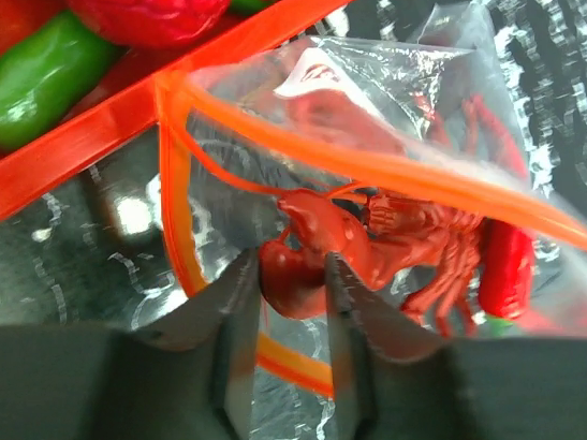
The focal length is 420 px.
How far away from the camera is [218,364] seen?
0.07 metres

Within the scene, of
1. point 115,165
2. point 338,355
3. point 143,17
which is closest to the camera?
point 338,355

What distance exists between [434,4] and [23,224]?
1.000 ft

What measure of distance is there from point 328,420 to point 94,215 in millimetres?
188

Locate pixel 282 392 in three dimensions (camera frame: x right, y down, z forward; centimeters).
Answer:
(-0.6, 10.3, 25.2)

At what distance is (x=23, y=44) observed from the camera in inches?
6.22

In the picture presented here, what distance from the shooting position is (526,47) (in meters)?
0.36

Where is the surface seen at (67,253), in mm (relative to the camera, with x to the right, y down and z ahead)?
(-105, 16, 195)

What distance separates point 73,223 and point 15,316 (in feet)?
0.15

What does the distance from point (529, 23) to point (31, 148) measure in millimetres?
411

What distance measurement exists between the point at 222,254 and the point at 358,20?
17.7 centimetres

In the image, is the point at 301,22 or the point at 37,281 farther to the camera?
the point at 37,281

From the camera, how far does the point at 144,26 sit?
0.443 ft

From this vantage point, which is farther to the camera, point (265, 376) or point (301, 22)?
point (265, 376)

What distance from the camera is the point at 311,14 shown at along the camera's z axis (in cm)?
16.5

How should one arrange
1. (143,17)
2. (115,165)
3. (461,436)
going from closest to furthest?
(461,436) → (143,17) → (115,165)

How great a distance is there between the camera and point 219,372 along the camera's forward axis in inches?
2.80

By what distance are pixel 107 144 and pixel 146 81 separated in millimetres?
24

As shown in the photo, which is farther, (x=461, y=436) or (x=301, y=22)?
(x=301, y=22)

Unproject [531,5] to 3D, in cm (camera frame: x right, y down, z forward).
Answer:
(21.6, -19.4, 36.8)

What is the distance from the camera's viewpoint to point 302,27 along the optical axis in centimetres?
16.3

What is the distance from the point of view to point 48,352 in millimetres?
34

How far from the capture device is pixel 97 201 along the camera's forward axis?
0.659ft
